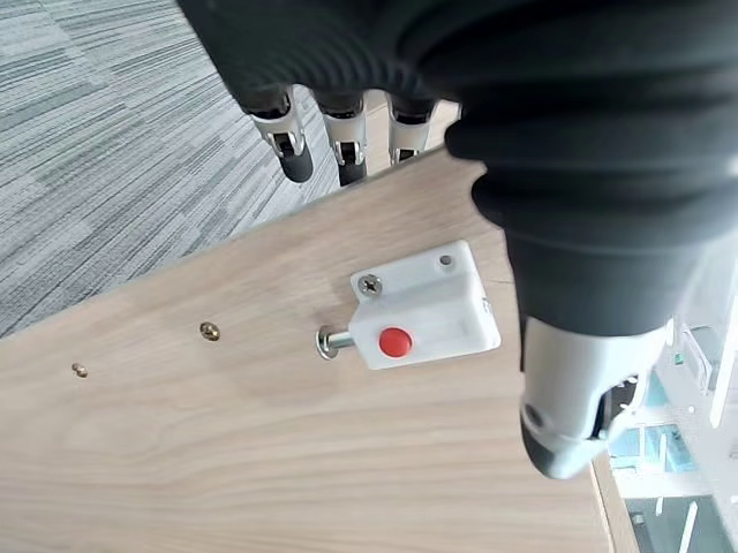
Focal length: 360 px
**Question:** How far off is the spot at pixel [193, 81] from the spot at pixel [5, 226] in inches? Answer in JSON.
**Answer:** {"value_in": 30.2}

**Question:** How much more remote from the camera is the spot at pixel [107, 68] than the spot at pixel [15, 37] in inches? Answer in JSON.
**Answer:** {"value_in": 6.8}

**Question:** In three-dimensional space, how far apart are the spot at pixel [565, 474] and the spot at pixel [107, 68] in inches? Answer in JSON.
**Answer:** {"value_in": 49.7}

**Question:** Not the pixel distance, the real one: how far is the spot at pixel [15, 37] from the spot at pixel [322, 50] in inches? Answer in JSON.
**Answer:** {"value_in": 44.4}

